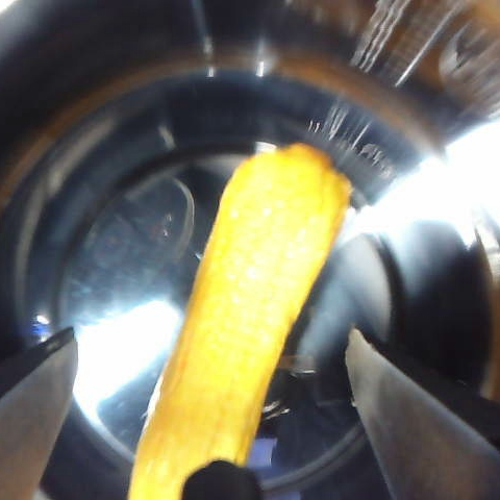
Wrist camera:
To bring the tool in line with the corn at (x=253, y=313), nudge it right.
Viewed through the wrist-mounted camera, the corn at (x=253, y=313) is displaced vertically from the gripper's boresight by 0.8 centimetres up.
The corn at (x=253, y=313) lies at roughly 13.2 centimetres from the camera.
